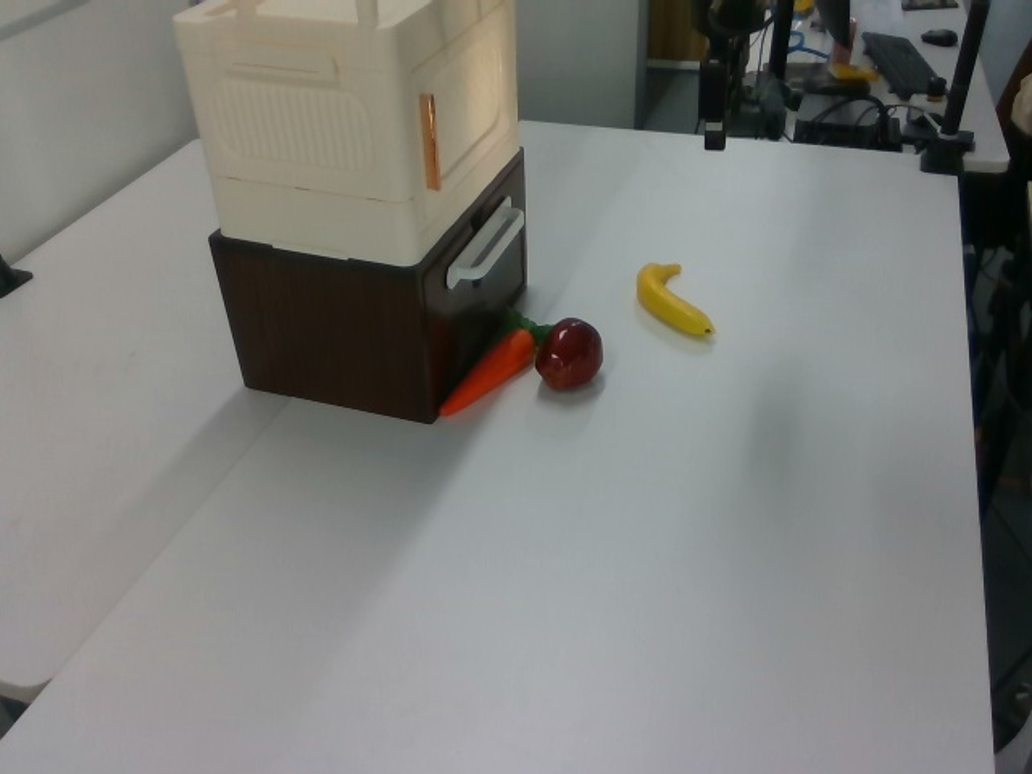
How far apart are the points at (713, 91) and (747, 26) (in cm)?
6.9
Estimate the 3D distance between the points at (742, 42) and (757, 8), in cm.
5.8
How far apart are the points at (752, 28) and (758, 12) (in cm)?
1.6
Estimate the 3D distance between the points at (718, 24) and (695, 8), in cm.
3.0
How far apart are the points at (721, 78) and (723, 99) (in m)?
0.021
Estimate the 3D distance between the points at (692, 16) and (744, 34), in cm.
5.6
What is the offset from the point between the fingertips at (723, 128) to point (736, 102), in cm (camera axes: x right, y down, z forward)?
1.9, -3.4, 2.0
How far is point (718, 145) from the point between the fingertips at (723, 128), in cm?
5.4
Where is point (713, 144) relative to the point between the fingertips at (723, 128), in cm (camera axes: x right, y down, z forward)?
-1.9, 2.8, -4.3
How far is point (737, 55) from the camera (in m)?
1.000
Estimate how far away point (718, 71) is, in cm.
96.8
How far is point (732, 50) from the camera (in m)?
0.990
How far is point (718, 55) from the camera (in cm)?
98.3
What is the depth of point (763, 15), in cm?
97.6
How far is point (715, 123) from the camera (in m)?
1.018
